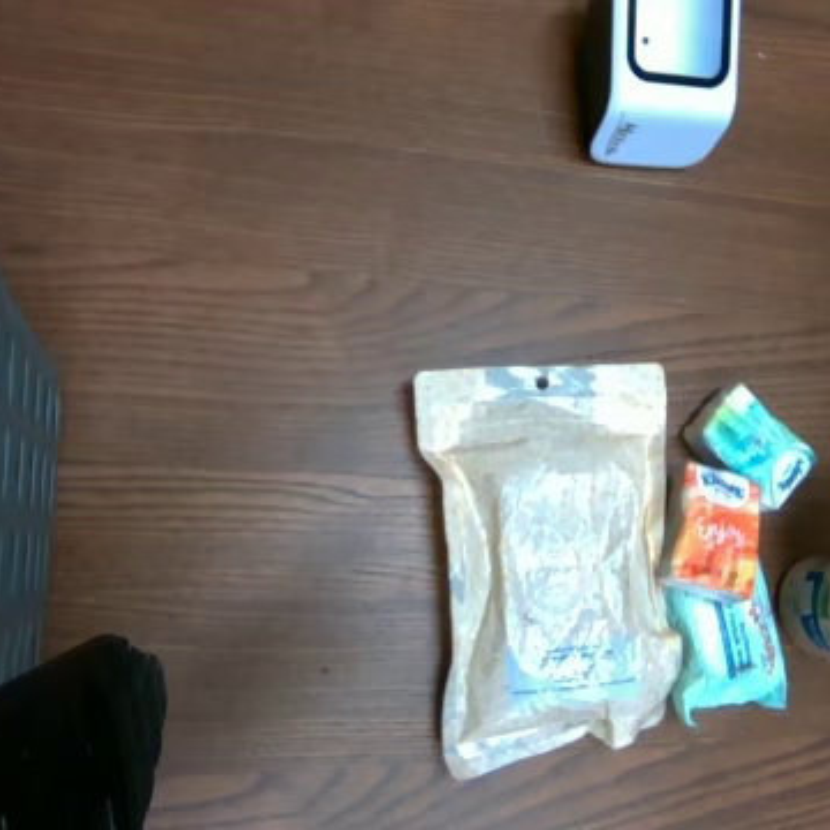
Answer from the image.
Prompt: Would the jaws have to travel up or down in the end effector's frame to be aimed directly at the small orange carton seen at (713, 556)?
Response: Down.

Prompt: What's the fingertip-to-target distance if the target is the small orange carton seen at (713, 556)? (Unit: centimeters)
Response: About 36.9 cm.

